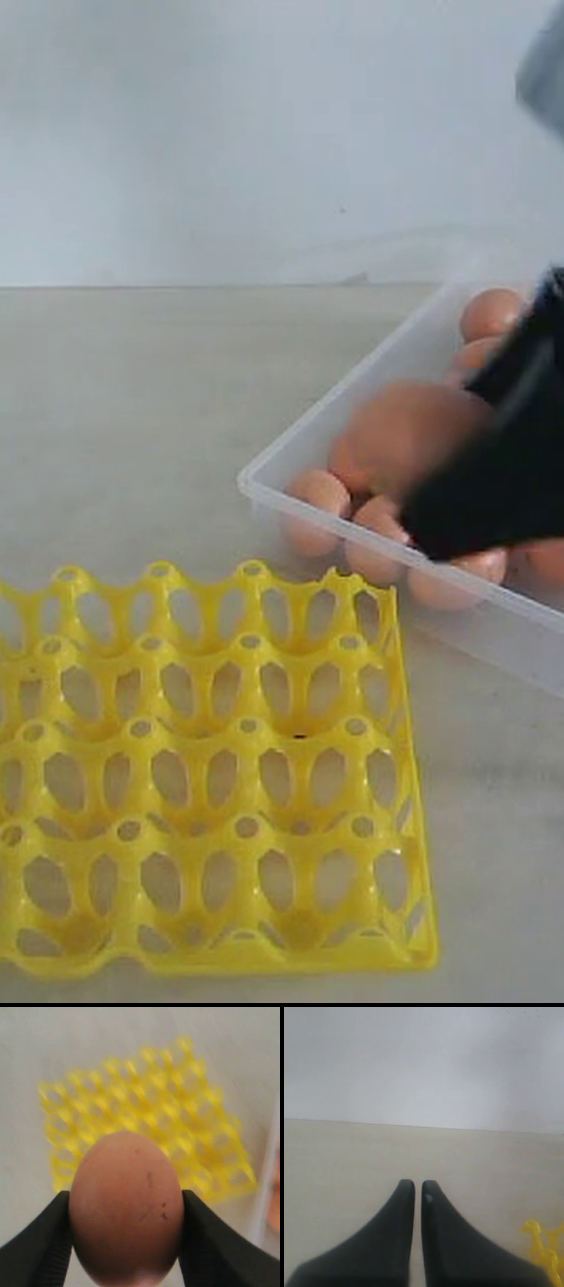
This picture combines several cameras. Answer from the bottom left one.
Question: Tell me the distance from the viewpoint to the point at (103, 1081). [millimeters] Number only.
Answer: 433

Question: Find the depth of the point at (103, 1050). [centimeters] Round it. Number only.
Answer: 47

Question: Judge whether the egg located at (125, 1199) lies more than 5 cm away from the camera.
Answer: yes

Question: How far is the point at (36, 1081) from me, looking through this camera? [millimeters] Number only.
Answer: 452

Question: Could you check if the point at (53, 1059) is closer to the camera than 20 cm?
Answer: no

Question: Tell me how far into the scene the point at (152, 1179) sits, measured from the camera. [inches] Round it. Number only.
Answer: 4

